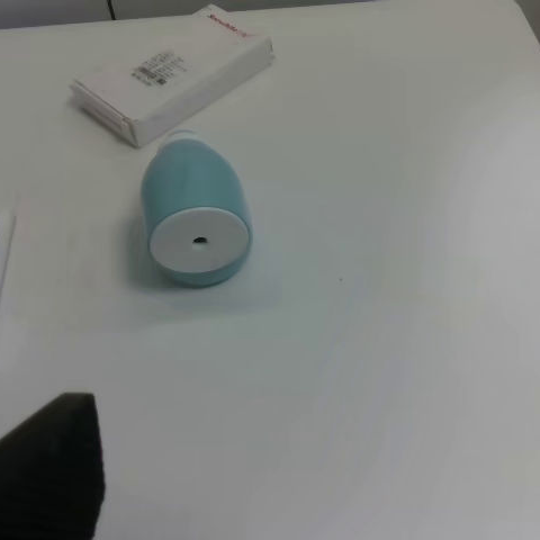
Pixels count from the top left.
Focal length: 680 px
If the end effector travels 12 cm straight along where it's pointed, does it stop short of the pencil sharpener near (194, 215)?
yes

what's the side-to-side gap from the fingers to the pencil sharpener near (194, 215)
It's 7.3 cm to the left.

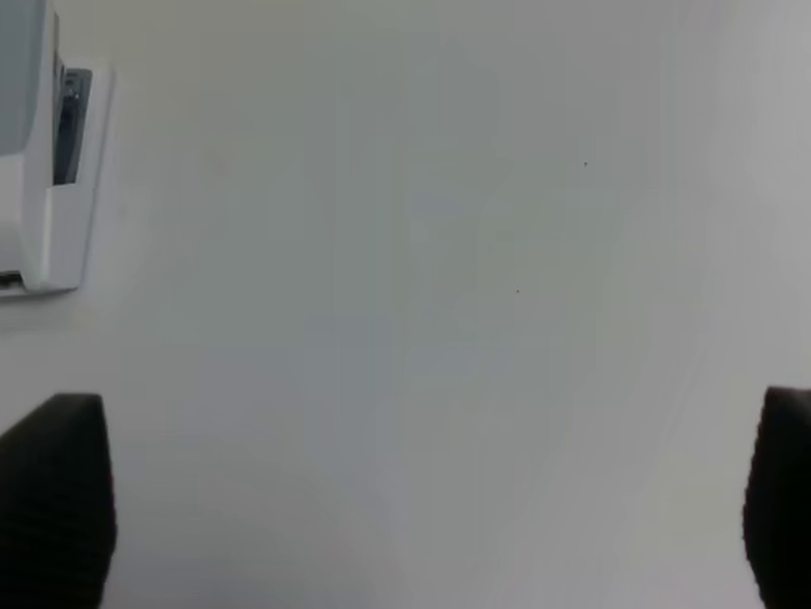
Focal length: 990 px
If the end effector travels 36 cm straight along where it's pointed, does it stop short of the stapler near (15, 160)?
no

what's the side-to-side gap from the fingers to the stapler near (15, 160)
It's 15.4 cm to the left.

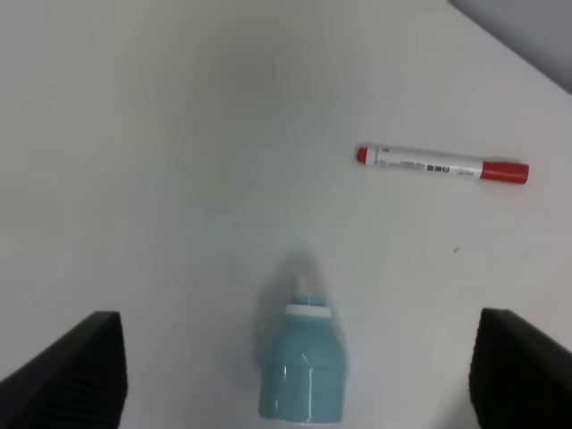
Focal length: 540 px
If the end effector travels 18 cm straight along where it's pointed, does it stop short of the red-capped marker near (443, 164)?
yes

what's the side-to-side gap from the fingers to the red-capped marker near (443, 164)
It's 13.4 cm to the right.

